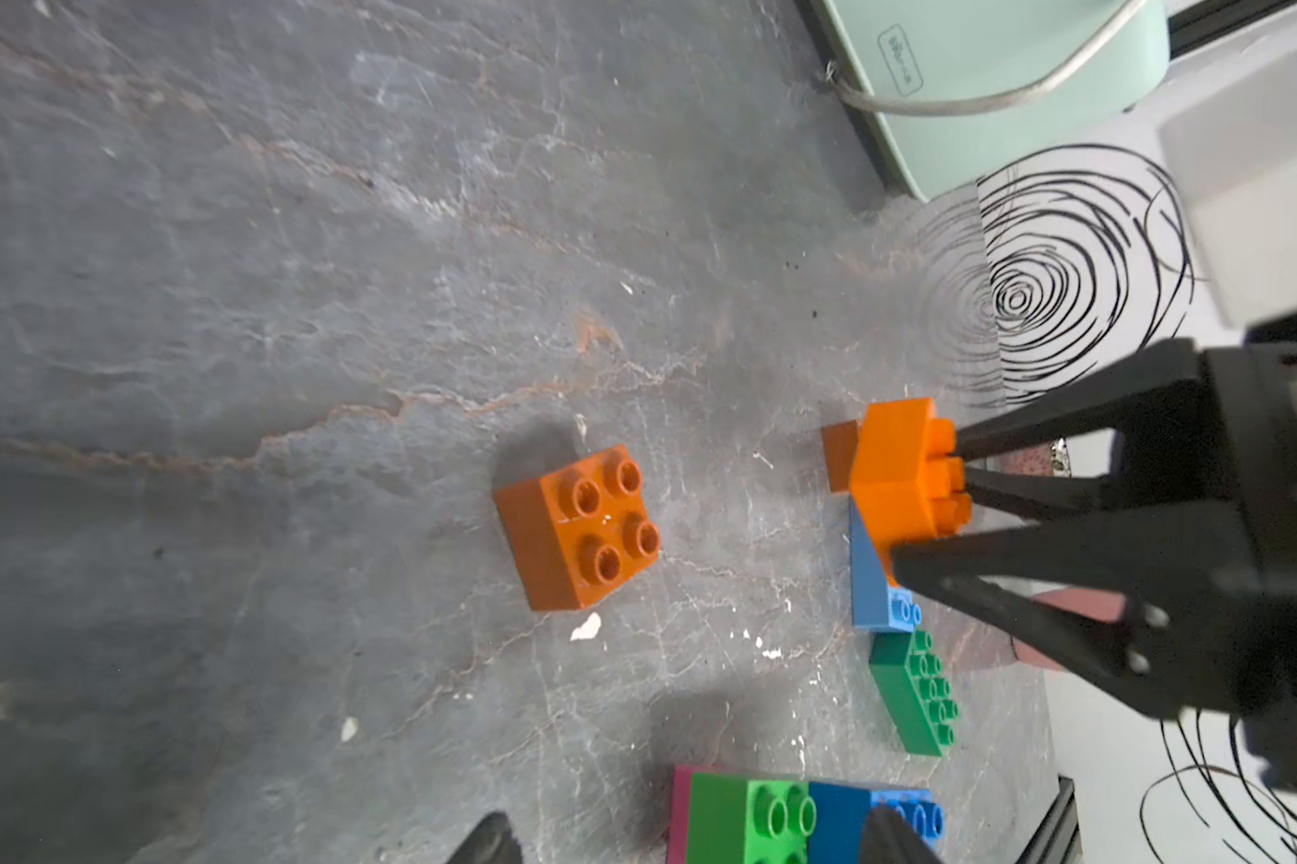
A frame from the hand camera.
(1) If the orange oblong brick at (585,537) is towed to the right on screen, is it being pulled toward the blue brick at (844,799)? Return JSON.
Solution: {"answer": "yes"}
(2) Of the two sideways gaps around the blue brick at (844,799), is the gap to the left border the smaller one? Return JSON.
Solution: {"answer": "no"}
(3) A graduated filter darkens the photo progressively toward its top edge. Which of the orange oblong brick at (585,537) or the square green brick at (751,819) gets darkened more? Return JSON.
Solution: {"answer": "the orange oblong brick"}
